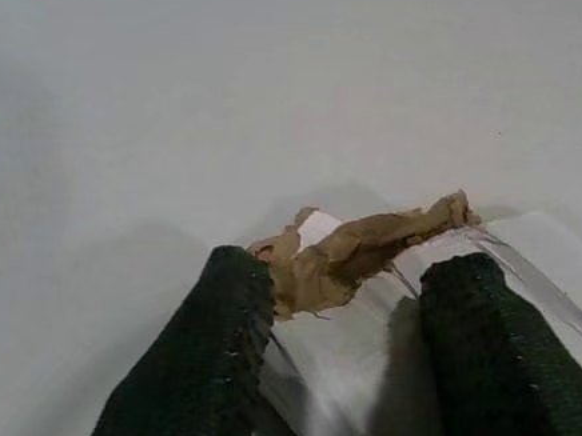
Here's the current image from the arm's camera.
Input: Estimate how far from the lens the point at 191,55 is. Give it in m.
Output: Estimated at 0.147 metres.
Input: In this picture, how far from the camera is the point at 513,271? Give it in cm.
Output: Looks like 11.6 centimetres.
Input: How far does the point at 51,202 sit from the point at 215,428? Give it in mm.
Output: Around 74 millimetres, point to point.
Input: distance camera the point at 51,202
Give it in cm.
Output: Maybe 11.5 centimetres.
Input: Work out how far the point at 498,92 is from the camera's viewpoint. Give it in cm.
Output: About 15.3 centimetres.
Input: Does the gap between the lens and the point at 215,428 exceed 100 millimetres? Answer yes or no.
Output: No.
